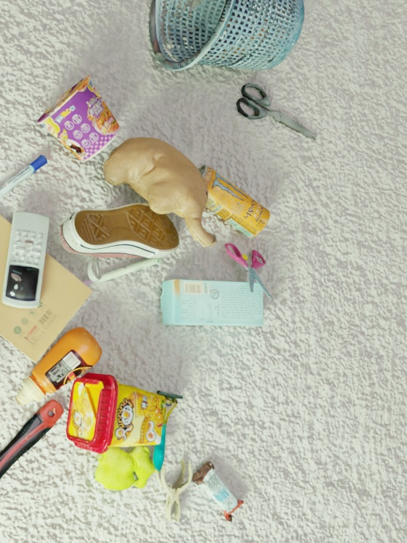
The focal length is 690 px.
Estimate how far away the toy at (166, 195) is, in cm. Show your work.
Edge pixels: (103, 163), (215, 238)
Actual size ≈ 21.5 cm
Size in the image = √((215 − 103)² + (238 − 163)²) = 135 px
Distance = focal length × actual size ÷ size in the image = 690 × 21.5 ÷ 135 = 109.9 cm
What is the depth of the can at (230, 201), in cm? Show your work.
Edge pixels: (199, 169), (268, 220)
Actual size ≈ 14.8 cm
Size in the image = √((268 − 199)² + (220 − 169)²) = 86 px
Distance = focal length × actual size ÷ size in the image = 690 × 14.8 ÷ 86 = 118.7 cm
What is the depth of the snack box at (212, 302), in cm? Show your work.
Edge pixels: (160, 302), (263, 302)
Actual size ≈ 17.4 cm
Size in the image = 263 − 160 = 103 px
Distance = focal length × actual size ÷ size in the image = 690 × 17.4 ÷ 103 = 116.6 cm
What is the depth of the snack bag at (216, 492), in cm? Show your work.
Edge pixels: (198, 468), (235, 510)
Actual size ≈ 9.3 cm
Size in the image = √((235 − 198)² + (510 − 468)²) = 56 px
Distance = focal length × actual size ÷ size in the image = 690 × 9.3 ÷ 56 = 114.6 cm
